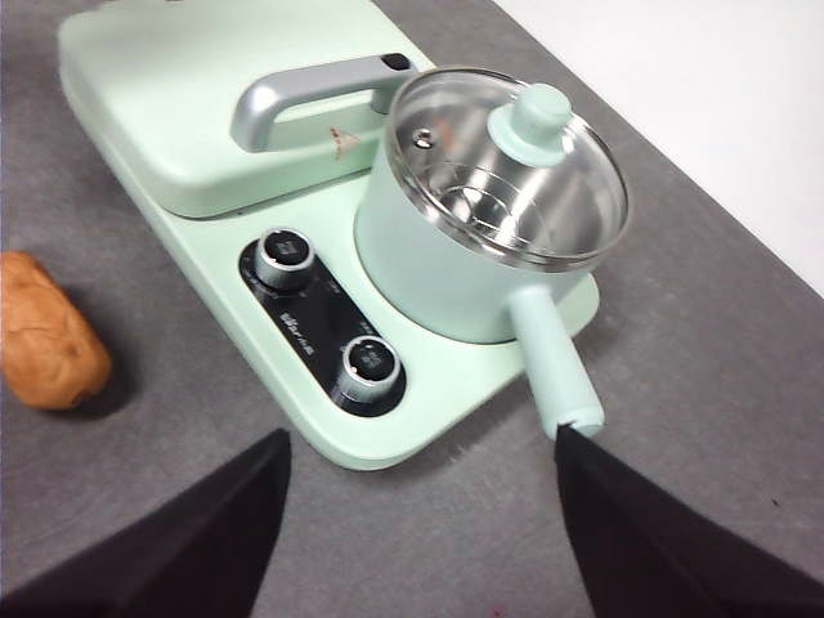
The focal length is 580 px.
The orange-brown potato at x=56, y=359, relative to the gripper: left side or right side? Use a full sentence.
The orange-brown potato at x=56, y=359 is positioned to the gripper's left.
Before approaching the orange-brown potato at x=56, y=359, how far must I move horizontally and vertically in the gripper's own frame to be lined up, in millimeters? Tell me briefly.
Move 188 millimeters left and 61 millimeters down.
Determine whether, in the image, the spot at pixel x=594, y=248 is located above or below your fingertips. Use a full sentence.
The spot at pixel x=594, y=248 appears above the fingertips in the image.
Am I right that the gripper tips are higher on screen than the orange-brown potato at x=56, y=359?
No.
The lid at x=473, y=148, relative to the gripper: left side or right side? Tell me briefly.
The lid at x=473, y=148 is positioned to the gripper's right.
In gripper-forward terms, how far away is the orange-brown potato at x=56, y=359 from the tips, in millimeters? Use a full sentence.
The approach depth from the fingertips to the orange-brown potato at x=56, y=359 is about 165 millimeters.
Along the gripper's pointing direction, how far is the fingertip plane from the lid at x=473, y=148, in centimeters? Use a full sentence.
In the gripper's forward direction, the gap from the tips to the lid at x=473, y=148 measures 29.6 centimeters.
